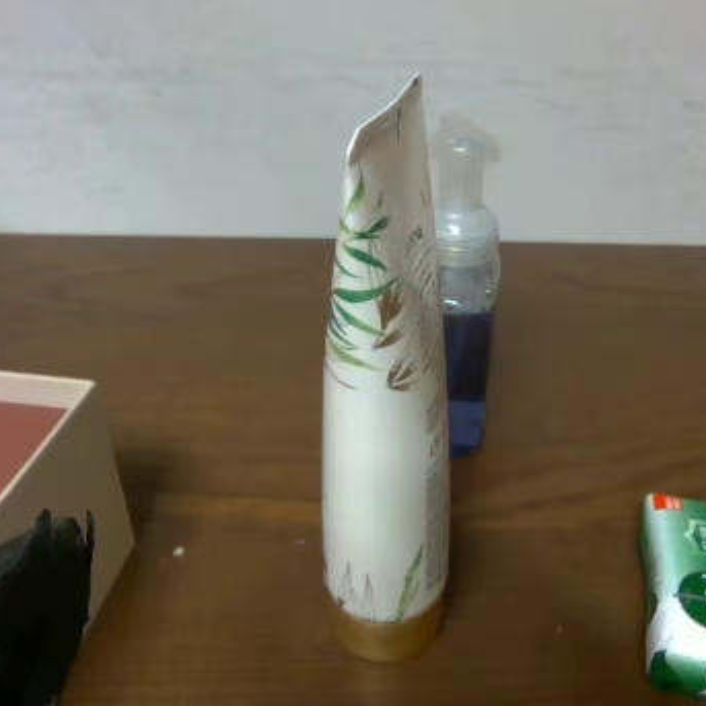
1. Looking down from my wrist, is the green Dettol soap off to my left?
Options: Yes | No
No
2. The green Dettol soap: still ahead of the fingertips after they advance 4 in in the direction they face?
Options: No | Yes
Yes
